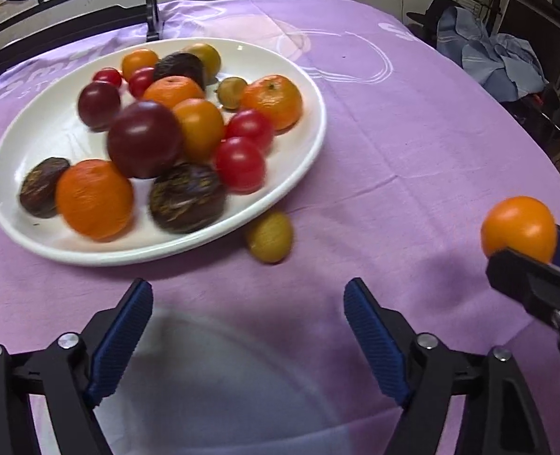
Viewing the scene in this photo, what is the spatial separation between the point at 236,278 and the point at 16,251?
0.150m

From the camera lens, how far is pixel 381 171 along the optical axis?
0.198m

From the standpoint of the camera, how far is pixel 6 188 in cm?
12.6

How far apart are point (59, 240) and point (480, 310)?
0.248 m

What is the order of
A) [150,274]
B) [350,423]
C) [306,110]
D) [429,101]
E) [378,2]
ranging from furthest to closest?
[378,2] → [429,101] → [306,110] → [150,274] → [350,423]

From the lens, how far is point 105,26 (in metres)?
0.281

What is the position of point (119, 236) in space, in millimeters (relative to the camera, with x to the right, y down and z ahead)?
(-86, 6, 138)

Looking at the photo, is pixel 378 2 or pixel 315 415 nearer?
pixel 315 415

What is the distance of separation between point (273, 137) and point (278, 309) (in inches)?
4.06

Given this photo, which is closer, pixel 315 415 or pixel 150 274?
pixel 315 415

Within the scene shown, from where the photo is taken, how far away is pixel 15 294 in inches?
4.55

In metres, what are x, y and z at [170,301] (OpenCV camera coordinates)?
(-0.054, 0.037, 0.133)

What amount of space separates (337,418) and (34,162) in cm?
26.2

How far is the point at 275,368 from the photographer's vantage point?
0.122m

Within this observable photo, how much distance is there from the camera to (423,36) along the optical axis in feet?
2.867

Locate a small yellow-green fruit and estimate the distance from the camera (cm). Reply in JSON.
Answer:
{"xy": [268, 237], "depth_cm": 13.9}

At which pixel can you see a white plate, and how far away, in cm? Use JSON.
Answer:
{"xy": [300, 160], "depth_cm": 14.8}

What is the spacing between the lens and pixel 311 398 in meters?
0.115

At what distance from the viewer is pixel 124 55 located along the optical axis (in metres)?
0.225
